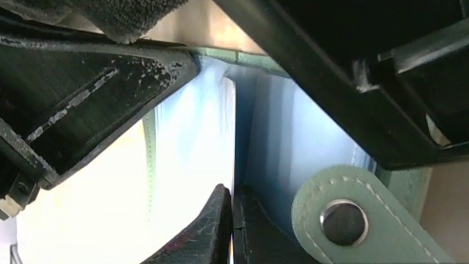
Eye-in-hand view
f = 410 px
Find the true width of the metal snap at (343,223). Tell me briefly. Close to 1.0 cm.
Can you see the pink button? No.
